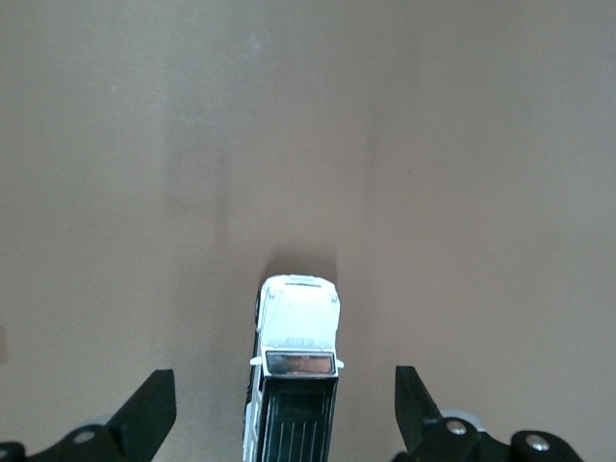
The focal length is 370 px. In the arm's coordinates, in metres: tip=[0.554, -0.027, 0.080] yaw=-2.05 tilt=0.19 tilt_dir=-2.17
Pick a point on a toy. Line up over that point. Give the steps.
Toy: at (296, 375)
Where the gripper would land: (275, 330)
Error right in the picture ≈ 0.011 m
Error up in the picture ≈ -0.023 m
Picture right, in the arm's axes = (cos(yaw), sin(yaw)) = (cos(-2.05), sin(-2.05)) = (-0.461, -0.887)
Picture up, in the arm's axes = (-sin(yaw), cos(yaw)) = (0.887, -0.461)
Move = error right · picture right + error up · picture up = 0.011 · (-0.461, -0.887) + (-0.023) · (0.887, -0.461) = (-0.025, 0.001) m
Target = tip + move = (0.554, -0.027) + (-0.025, 0.001) = (0.529, -0.026) m
Distance to move = √((-0.025)² + 0.001²) = 0.025 m
Lined up before the move (within 0.02 m)? 0.025 ≥ 0.02, so no
